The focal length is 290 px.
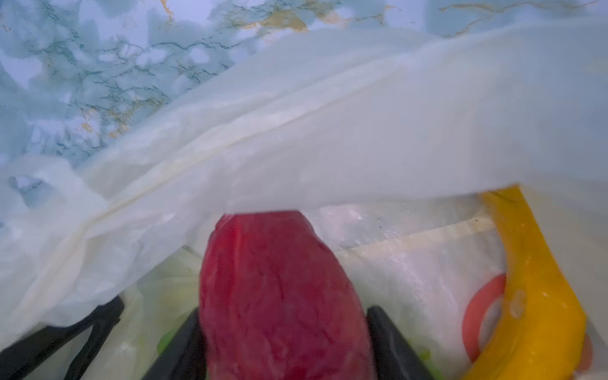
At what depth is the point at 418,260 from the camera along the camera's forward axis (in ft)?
0.622

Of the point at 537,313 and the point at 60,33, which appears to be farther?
the point at 60,33

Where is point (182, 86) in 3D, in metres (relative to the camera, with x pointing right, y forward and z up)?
(-0.095, 0.212, 0.076)

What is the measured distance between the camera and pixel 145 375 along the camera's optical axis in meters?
0.068

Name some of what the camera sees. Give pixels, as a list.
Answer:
- plastic bag (294, 128)
- red fruit (284, 310)

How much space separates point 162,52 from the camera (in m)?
0.215

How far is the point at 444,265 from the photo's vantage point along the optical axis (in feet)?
0.614

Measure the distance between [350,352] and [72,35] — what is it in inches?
12.34

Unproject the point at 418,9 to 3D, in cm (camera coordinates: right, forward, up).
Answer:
(7.3, 18.5, 10.9)

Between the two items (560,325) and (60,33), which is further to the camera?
(60,33)

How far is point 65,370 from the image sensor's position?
15.8 cm

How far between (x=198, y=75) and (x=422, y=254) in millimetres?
194

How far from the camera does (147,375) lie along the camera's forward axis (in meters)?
0.068

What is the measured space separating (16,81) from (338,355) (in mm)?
352

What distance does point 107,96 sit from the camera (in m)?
0.224

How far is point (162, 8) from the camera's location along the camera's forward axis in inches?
8.44

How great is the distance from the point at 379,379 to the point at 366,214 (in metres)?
0.117

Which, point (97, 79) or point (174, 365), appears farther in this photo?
point (97, 79)
